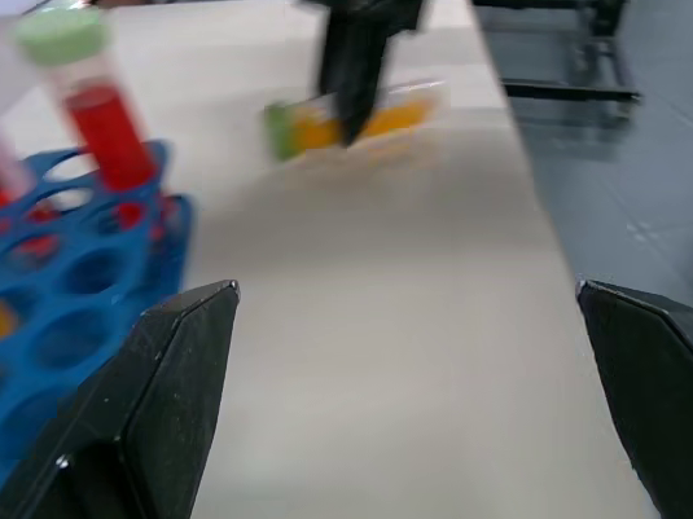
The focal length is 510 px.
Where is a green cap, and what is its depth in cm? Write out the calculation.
Location: (55, 36)
Edges: (19, 44), (105, 26)
Apparent span = sqrt((105 - 19)^2 + (44 - 26)^2) = 88 px
Real span ≈ 3.2 cm
Distance = focal length * real span / apparent span = 510 * 3.2 / 88 = 18.5 cm
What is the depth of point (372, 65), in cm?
25.5
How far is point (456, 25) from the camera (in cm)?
47.2
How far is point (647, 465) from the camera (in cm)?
7.9
